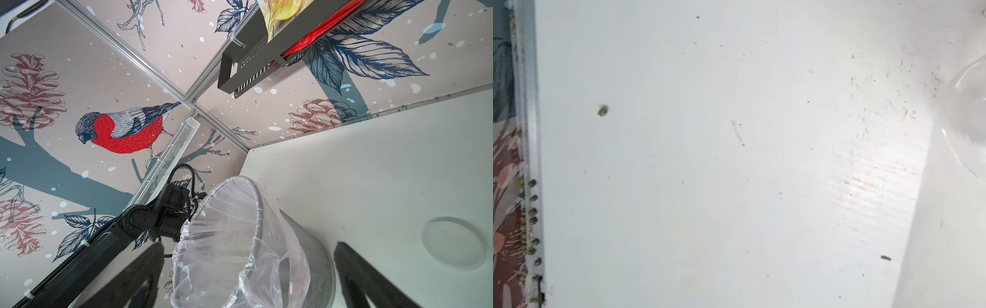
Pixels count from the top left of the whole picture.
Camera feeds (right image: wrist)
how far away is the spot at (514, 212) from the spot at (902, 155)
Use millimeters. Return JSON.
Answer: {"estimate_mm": 307}
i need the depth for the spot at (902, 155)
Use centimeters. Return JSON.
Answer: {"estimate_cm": 18.9}
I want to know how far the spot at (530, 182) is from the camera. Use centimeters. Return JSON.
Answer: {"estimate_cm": 37.4}
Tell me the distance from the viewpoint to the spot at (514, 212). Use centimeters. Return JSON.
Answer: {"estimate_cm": 38.7}
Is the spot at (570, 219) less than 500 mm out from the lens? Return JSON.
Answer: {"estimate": true}
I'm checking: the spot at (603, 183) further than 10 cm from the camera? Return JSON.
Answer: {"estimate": true}
